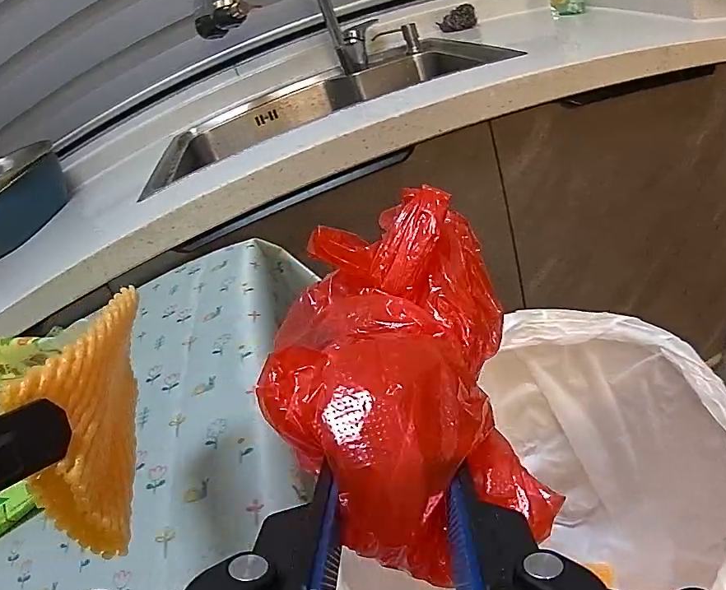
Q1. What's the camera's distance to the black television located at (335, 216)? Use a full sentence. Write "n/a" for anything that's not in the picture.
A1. n/a

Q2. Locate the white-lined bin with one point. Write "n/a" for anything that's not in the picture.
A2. (639, 417)

